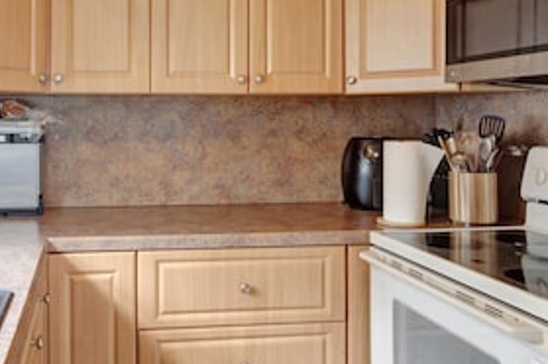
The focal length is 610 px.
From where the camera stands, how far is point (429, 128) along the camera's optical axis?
2753 millimetres

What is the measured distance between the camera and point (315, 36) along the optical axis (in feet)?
7.22

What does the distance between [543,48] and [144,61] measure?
3.82 ft

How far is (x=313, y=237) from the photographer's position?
6.43ft

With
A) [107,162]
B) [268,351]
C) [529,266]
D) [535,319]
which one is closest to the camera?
[535,319]

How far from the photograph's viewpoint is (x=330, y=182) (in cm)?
264

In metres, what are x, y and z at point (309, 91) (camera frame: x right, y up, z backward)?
(0.11, 0.33, -2.21)

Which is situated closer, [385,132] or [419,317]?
[419,317]

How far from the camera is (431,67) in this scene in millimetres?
2151

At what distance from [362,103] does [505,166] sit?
23.4 inches

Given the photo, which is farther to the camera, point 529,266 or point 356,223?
point 356,223

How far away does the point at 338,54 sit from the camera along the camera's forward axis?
223 cm

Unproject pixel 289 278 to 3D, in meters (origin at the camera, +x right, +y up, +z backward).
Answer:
(0.03, -0.29, -1.95)

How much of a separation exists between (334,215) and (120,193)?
2.70ft

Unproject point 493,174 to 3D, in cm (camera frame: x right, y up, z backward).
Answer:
(71, 4, -220)

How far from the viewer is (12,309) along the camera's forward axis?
106cm

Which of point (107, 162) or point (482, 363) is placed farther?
point (107, 162)

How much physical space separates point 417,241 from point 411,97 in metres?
1.00

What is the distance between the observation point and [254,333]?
1940mm

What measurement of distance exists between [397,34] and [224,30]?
59 cm

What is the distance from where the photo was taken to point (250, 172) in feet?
8.30

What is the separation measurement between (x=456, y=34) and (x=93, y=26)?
1175mm

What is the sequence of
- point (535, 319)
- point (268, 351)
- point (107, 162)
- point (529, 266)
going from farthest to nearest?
point (107, 162) > point (268, 351) > point (529, 266) > point (535, 319)
